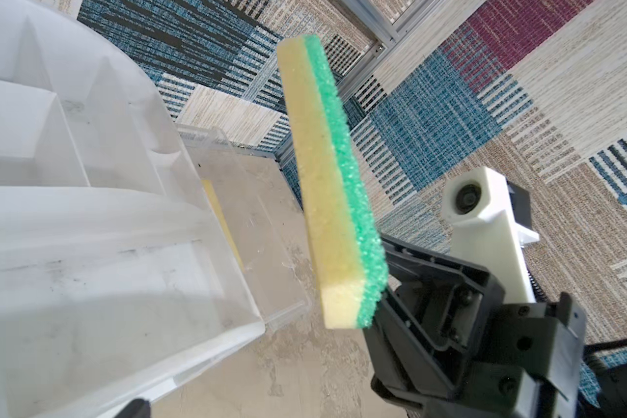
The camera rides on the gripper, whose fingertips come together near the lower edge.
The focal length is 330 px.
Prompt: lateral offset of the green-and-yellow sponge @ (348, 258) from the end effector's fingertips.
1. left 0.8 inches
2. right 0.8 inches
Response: 2.

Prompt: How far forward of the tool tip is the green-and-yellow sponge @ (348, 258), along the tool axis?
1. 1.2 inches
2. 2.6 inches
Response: 1.

